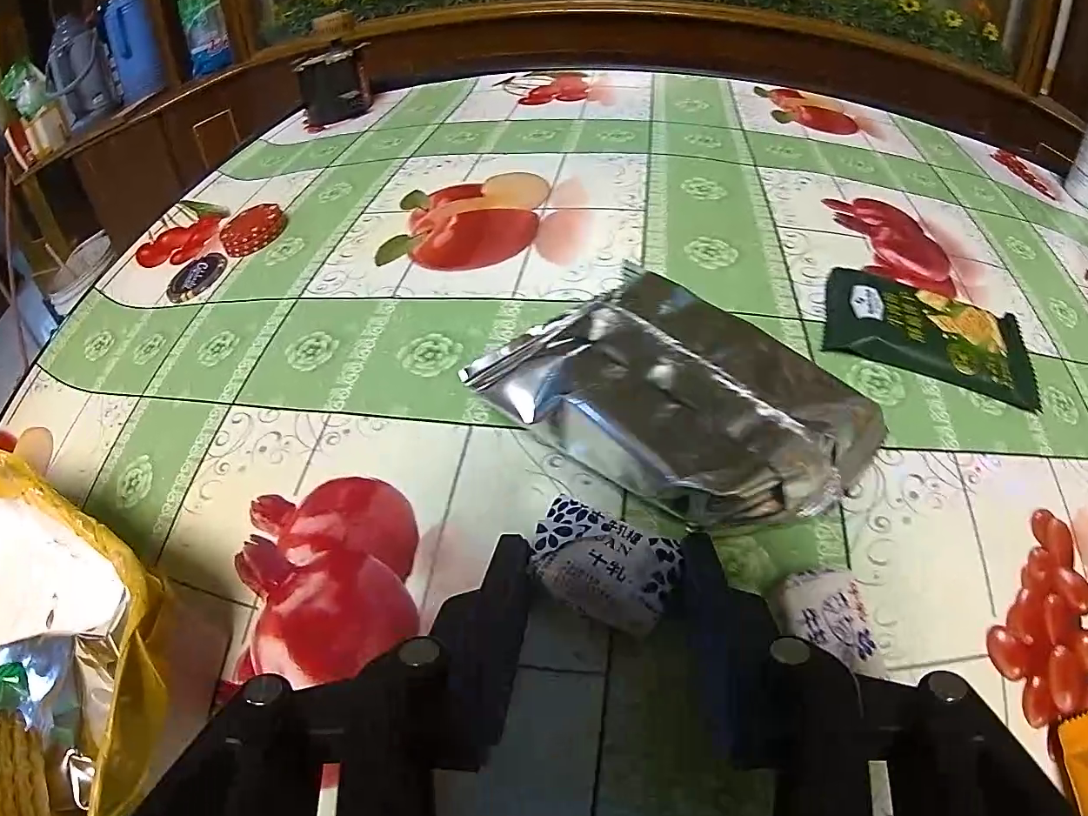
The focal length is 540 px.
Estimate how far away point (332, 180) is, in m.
0.268
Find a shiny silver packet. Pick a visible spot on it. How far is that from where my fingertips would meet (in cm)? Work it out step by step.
Where the fingertips would meet: at (601, 552), depth ≈ 13.1 cm
Shiny silver packet: at (650, 384), depth ≈ 13.1 cm
Ahead = object depth - fingertip depth = 13.1 - 13.1 = 0.0 cm
Right of the fingertips ≈ 1.2 cm
Down from the fingertips ≈ -4.1 cm
Total distance = √(ahead² + right² + down²) = √(0.0² + 1.2² + (-4.1)²) = 4.3 cm
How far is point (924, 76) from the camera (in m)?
0.808
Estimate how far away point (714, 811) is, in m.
0.090
